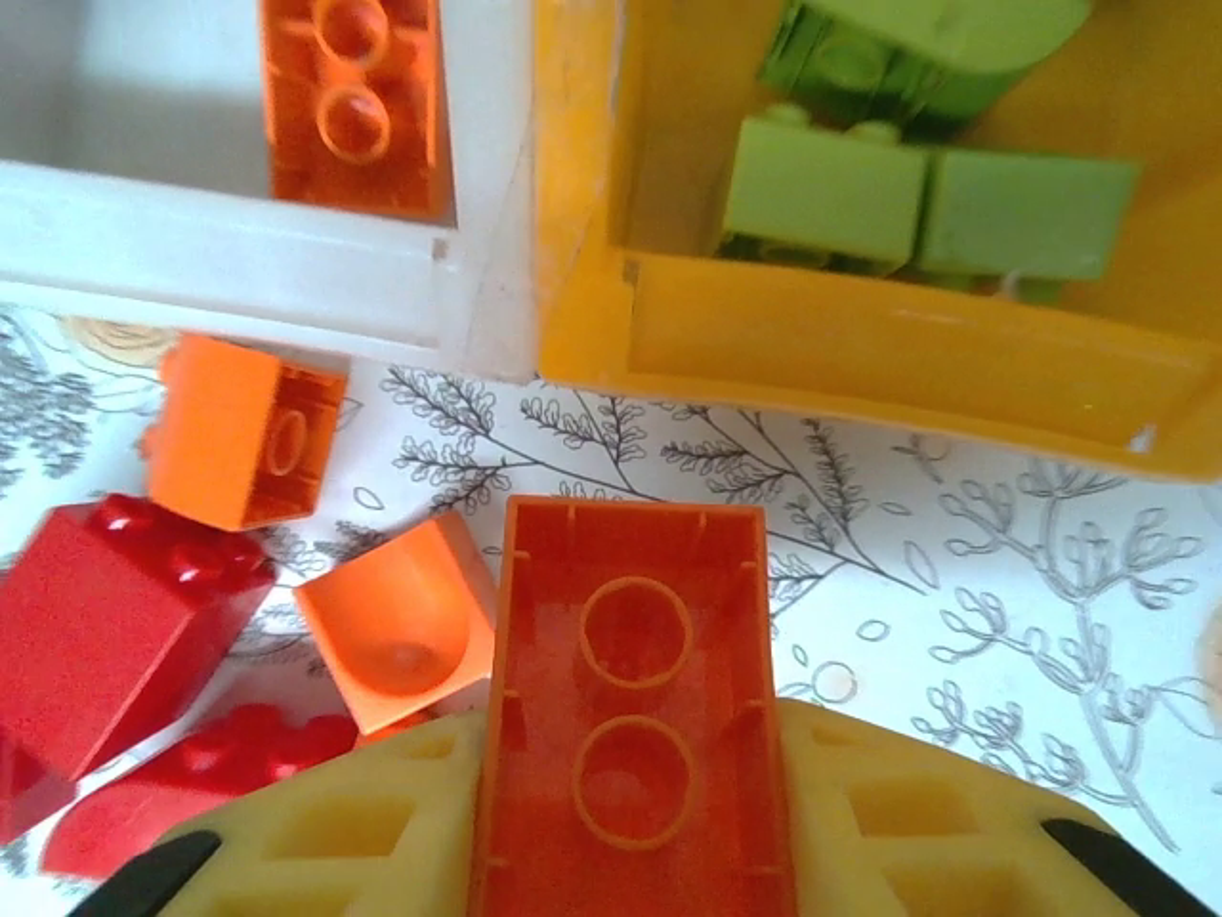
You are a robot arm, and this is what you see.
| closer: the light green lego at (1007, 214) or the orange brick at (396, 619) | the light green lego |
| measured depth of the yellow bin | 5 in |
